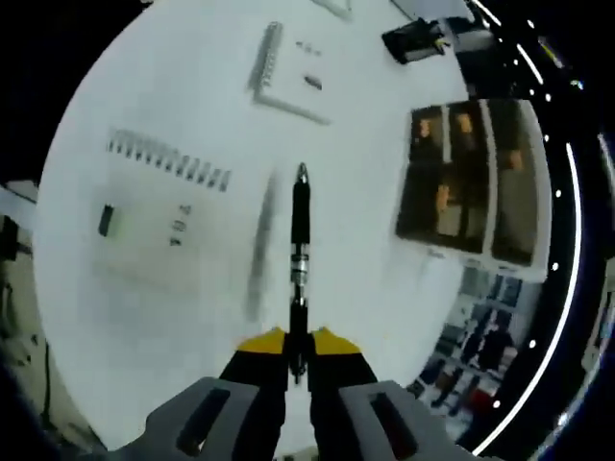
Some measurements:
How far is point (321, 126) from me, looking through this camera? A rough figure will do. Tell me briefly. From the lens, point (321, 126) is about 18 cm away.
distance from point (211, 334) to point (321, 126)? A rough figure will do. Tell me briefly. The straight-line distance between point (211, 334) and point (321, 126) is 22 cm.
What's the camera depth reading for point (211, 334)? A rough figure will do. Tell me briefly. The estimated depth of point (211, 334) from the camera is 16 cm.
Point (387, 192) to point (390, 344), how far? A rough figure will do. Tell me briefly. The direct distance between point (387, 192) and point (390, 344) works out to 32 cm.
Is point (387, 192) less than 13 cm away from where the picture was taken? Nope.
